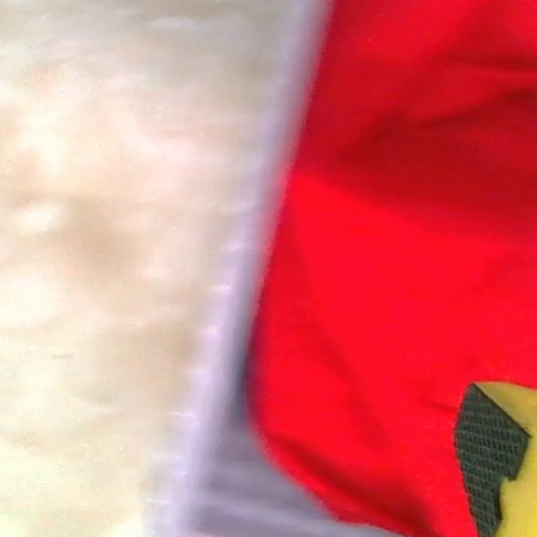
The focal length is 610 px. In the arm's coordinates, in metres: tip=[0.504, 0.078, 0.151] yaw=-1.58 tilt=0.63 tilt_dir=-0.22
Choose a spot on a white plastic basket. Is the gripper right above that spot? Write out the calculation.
White plastic basket: pixel (223, 496)
Going straight down, the gripper lands at: (156, 337)
Offset right in the image: about 0.026 m
Offset up in the image: about -0.059 m
Image right, in the arm's axes = (cos(yaw), sin(yaw)) = (cos(-1.58), sin(-1.58)) = (-0.009, -1.000)
Image up, in the arm's axes = (-sin(yaw), cos(yaw)) = (1.000, -0.009)
Move = offset right * image right + offset up * image up = 0.026 * (-0.009, -1.000) + (-0.059) * (1.000, -0.009) = (-0.059, -0.025) m
Target = tip + move = (0.504, 0.078) + (-0.059, -0.025) = (0.445, 0.053) m
Length of the move = sqrt((-0.059)^2 + (-0.025)^2) = 0.064 m
Lined up (within 0.02 m)? 0.064 >= 0.02, so no
